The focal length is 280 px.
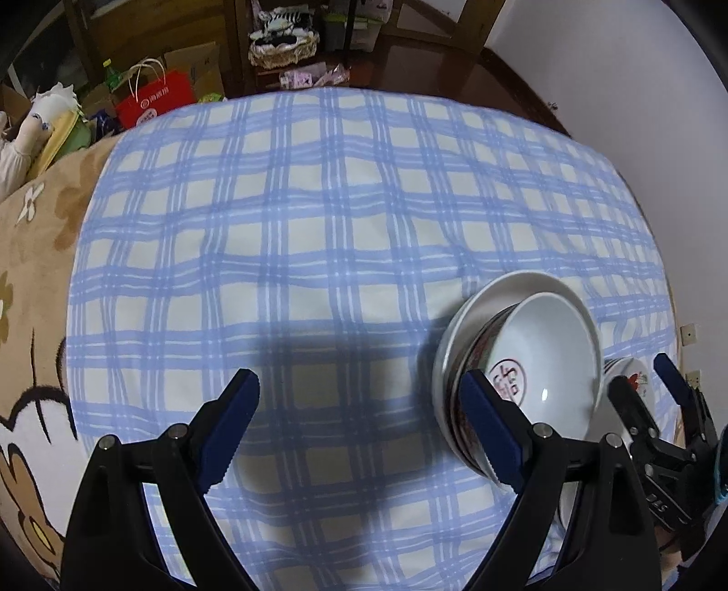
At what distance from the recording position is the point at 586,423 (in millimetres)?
133

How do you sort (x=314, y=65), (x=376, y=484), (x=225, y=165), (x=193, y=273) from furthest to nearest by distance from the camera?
(x=314, y=65), (x=225, y=165), (x=193, y=273), (x=376, y=484)

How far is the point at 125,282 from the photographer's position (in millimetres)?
170

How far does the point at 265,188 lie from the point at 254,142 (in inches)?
2.54

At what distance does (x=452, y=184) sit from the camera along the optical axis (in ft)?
0.79

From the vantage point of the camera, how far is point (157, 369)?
15.4 centimetres

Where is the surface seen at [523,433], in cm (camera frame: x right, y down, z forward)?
(4.9, 4.1, 6.7)

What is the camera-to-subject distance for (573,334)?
5.79 inches

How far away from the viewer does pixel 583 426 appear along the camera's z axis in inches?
5.21

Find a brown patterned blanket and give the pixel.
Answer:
(40, 255)

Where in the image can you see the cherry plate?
[632, 377]

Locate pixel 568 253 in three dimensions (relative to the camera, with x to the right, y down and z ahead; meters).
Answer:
(0.222, -0.045, 0.236)

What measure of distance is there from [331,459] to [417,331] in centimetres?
10.6

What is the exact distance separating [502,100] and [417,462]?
5.796ft

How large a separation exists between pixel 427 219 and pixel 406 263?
4.7 cm

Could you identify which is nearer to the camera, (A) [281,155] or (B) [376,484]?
(B) [376,484]

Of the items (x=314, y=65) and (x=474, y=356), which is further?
(x=314, y=65)

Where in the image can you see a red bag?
(154, 99)

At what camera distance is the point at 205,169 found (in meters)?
0.22

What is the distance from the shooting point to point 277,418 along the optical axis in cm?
16.2
